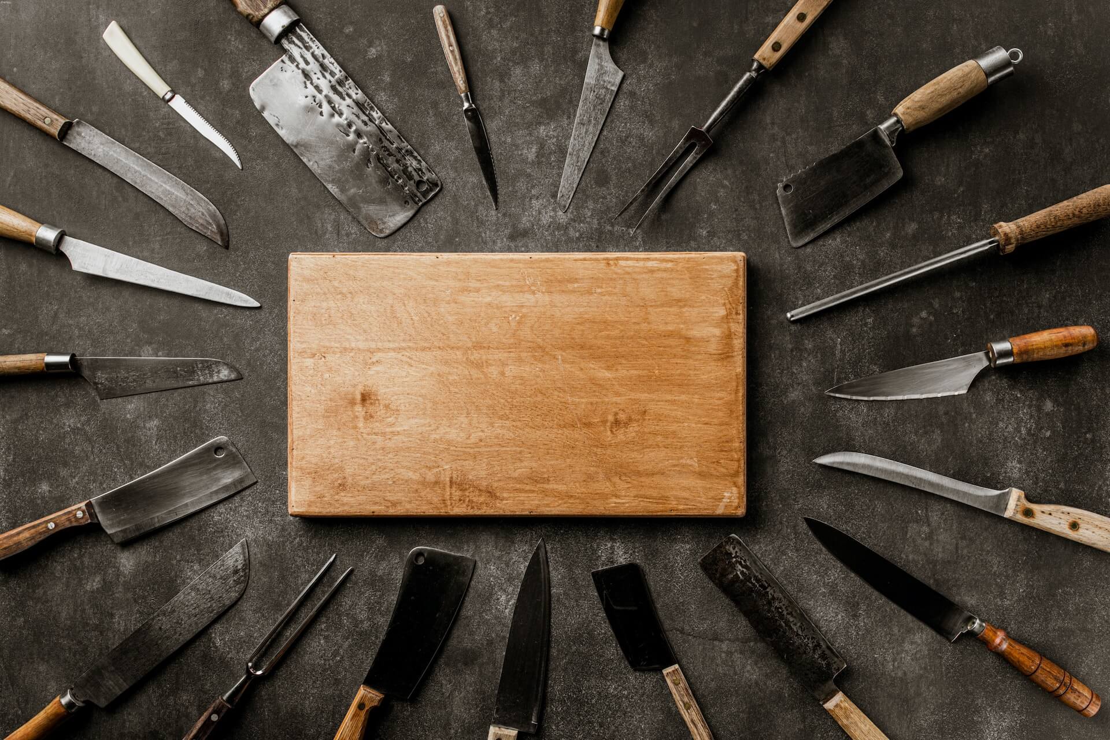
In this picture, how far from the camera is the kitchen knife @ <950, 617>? Approx. 28.8 inches
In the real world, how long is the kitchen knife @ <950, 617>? Approx. 12.2 inches
